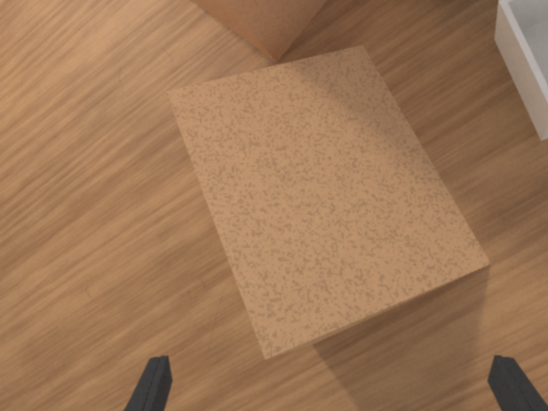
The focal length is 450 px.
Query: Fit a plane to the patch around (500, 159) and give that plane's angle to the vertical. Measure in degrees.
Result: 90
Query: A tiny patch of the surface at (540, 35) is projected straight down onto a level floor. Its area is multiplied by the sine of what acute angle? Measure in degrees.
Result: 90
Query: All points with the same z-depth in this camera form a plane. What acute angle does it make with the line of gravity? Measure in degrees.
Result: 65
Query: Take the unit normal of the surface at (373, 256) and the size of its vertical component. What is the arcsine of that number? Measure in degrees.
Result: 58
